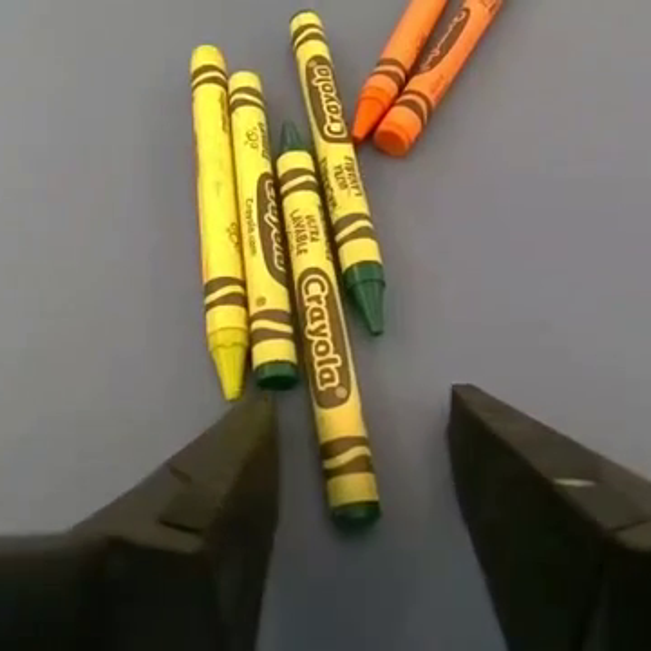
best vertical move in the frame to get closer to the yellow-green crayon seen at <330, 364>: up
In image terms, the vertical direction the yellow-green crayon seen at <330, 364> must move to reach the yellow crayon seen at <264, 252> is up.
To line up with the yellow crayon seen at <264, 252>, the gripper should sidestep left.
